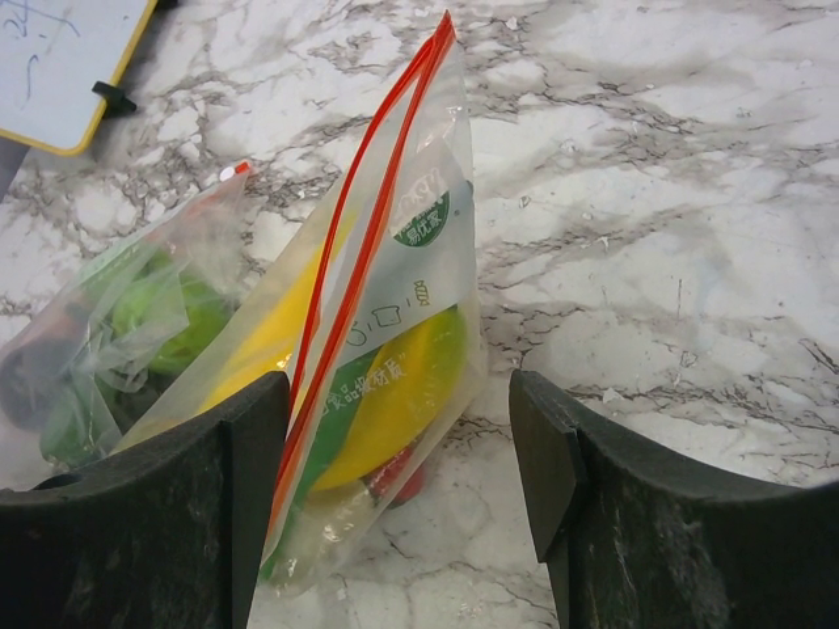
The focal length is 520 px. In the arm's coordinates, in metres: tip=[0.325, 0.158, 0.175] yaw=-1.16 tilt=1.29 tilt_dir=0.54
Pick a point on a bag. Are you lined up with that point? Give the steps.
Bag: at (147, 304)
Spot straight below the gripper: (525, 448)
Gap right in the picture ≈ -0.197 m
Gap up in the picture ≈ 0.085 m
Picture right, in the arm's axes = (cos(yaw), sin(yaw)) = (cos(-1.16), sin(-1.16)) = (0.399, -0.917)
Picture up, in the arm's axes = (-sin(yaw), cos(yaw)) = (0.917, 0.399)
Move = gap right × picture right + gap up × picture up = -0.197 × (0.399, -0.917) + 0.085 × (0.917, 0.399) = (-0.001, 0.215) m
Target = tip + move = (0.325, 0.158) + (-0.001, 0.215) = (0.324, 0.373) m
Distance to move = √((-0.001)² + 0.215²) = 0.215 m
Lined up (within 0.02 m)? 0.215 ≥ 0.02, so no
